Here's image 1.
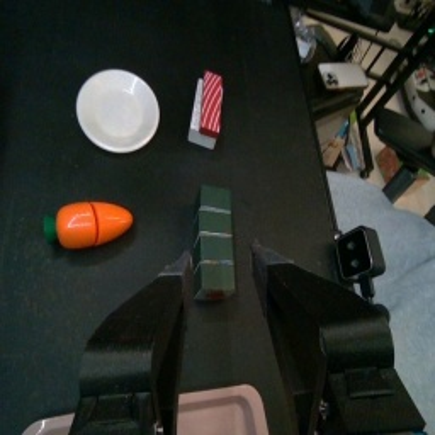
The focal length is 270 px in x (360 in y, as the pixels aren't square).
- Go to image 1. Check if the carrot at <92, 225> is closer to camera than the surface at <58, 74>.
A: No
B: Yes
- B
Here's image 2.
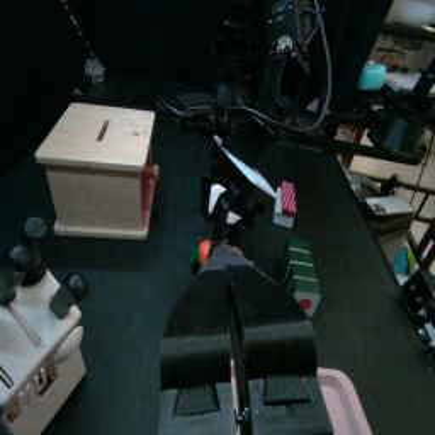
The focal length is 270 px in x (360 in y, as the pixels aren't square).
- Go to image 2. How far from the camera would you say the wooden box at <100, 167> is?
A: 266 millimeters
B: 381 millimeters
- B
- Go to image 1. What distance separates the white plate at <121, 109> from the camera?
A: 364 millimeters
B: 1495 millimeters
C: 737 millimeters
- A
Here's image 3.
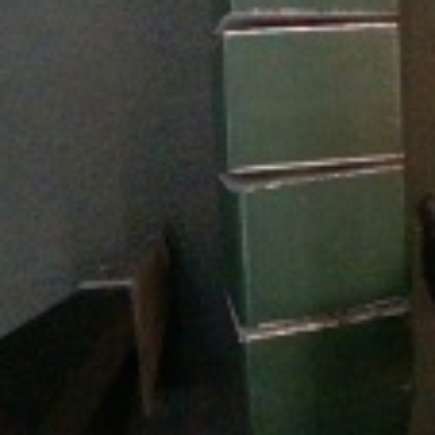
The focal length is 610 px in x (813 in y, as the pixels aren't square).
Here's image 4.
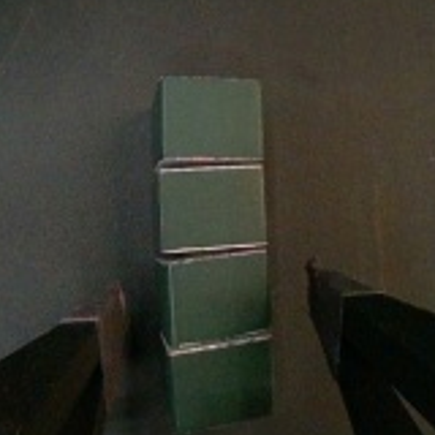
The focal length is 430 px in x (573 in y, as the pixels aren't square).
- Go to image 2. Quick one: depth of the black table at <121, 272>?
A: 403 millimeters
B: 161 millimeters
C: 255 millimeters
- A
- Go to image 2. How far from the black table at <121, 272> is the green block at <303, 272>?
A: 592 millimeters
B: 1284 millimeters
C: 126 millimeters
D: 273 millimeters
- D
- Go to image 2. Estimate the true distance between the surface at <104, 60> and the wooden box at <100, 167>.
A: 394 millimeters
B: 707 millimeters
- B
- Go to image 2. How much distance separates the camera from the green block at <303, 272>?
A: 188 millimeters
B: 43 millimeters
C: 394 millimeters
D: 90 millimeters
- C
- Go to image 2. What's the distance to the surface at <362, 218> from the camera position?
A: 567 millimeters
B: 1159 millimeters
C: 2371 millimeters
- A
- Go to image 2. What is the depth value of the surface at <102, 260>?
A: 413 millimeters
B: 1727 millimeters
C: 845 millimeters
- A
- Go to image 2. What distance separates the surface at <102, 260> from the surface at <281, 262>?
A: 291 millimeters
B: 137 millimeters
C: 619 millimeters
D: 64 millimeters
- A
